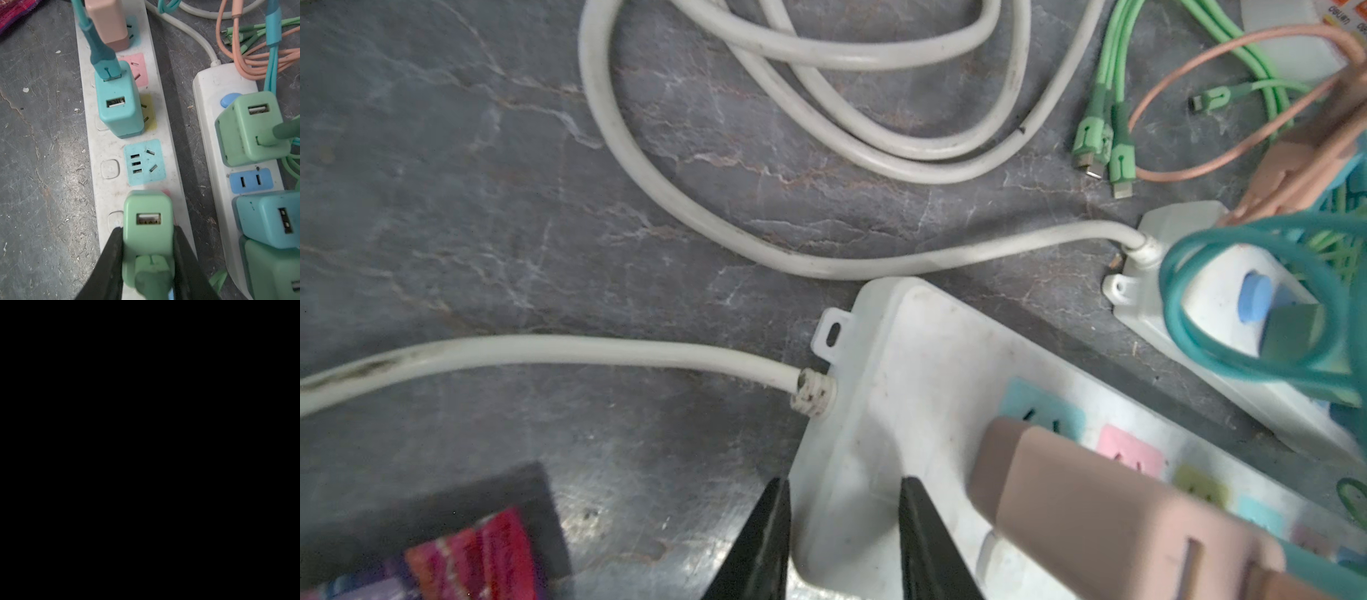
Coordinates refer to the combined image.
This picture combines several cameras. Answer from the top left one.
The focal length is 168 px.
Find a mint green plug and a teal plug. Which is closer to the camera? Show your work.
Mint green plug: pixel (147, 215), depth ≈ 8.6 cm
Teal plug: pixel (117, 109), depth ≈ 11.1 cm
Depths: 8.6 < 11.1
Closer: mint green plug
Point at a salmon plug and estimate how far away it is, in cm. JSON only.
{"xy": [109, 21], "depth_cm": 14.1}
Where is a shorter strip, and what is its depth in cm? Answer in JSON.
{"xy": [210, 86], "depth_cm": 15.8}
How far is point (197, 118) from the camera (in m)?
0.184
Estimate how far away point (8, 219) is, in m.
0.181
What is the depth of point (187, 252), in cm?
7.5
